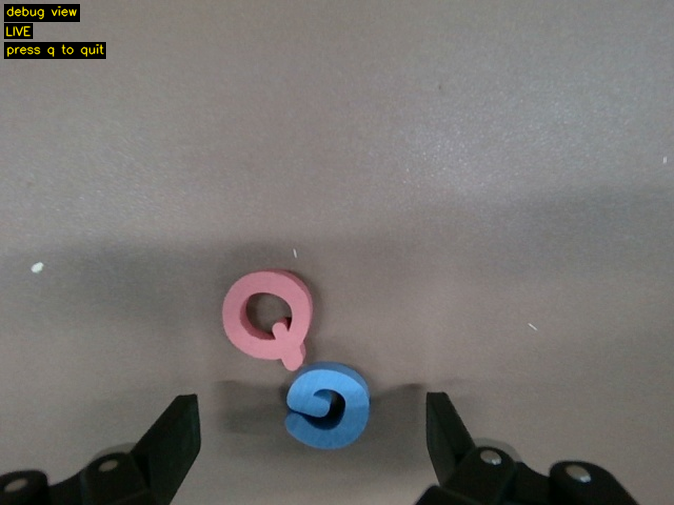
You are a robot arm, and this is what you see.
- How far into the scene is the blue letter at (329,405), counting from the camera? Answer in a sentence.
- From where the picture was taken, the blue letter at (329,405) is about 6.0 inches away.
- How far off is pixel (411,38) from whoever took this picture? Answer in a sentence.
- Looking through the camera, pixel (411,38) is about 5.7 inches away.
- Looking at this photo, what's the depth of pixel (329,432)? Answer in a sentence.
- Pixel (329,432) is at a depth of 6.0 inches.
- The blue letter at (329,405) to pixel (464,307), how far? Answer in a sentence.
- A straight line from the blue letter at (329,405) to pixel (464,307) would be 2.5 inches long.
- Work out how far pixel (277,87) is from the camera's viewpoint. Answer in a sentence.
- The depth of pixel (277,87) is 5.8 inches.
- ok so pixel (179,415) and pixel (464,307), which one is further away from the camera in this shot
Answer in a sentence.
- Of pixel (179,415) and pixel (464,307), the one sitting further away is pixel (464,307).
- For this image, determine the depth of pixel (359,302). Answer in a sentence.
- From the viewpoint of this photo, pixel (359,302) is 6.1 inches away.
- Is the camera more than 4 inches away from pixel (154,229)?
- Yes.
